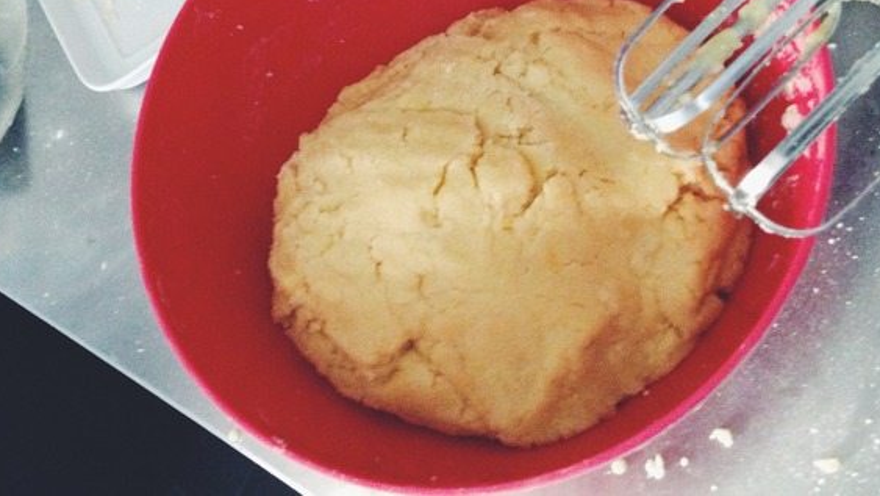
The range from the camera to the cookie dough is 573 millimetres.
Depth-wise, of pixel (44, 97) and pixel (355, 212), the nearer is pixel (355, 212).
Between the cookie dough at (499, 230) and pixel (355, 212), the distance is 58 millimetres.
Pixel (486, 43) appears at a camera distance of 613 millimetres.
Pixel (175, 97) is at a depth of 588 millimetres.
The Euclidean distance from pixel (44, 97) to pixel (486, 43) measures 220 millimetres.
